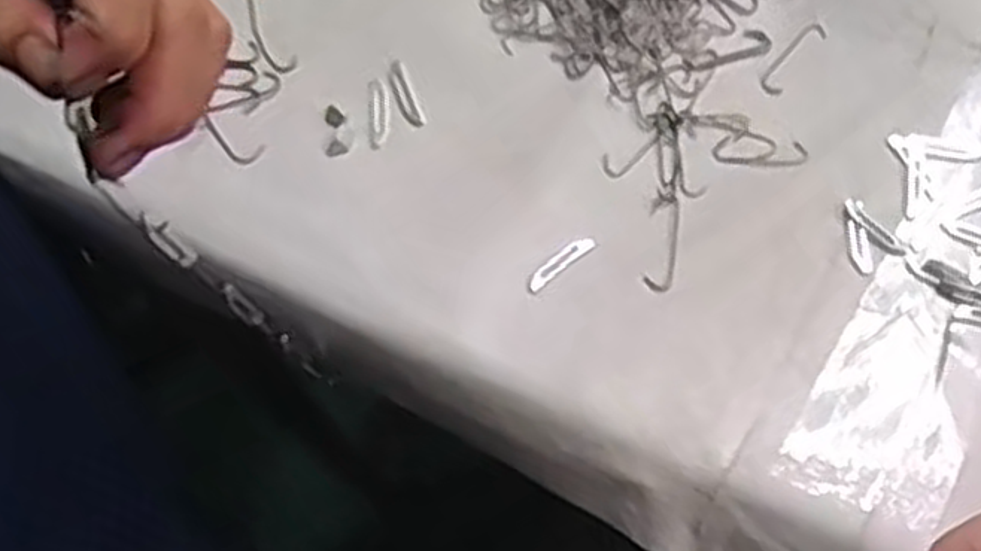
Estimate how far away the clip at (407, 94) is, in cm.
50.0
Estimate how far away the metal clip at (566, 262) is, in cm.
47.3
